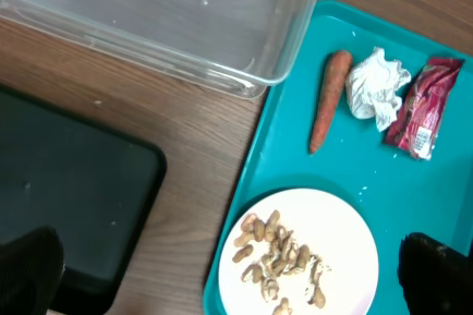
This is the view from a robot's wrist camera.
To push the orange carrot off the nearer of the photo's left and right edges, which side of it do I poke, left or right?
Answer:
Left.
If the orange carrot is struck on the side facing toward the red wrapper, which way does it get knocked from the camera's view, right or left?
Answer:
Left.
If a waterline drawn on the image rose steadily from its bottom edge, which of the orange carrot or the red wrapper would it reach last?
Answer:
The orange carrot.
If the red wrapper were slid right in the camera's view with the gripper held still, would the two get closer?
Answer:
No.
